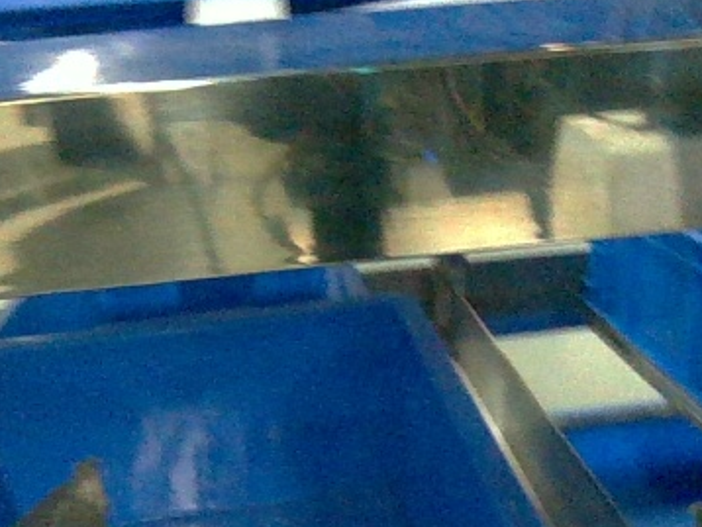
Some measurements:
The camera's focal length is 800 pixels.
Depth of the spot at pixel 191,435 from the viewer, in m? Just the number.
0.599
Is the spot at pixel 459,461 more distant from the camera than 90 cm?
Nope
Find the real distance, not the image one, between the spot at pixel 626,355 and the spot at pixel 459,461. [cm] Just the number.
58.4
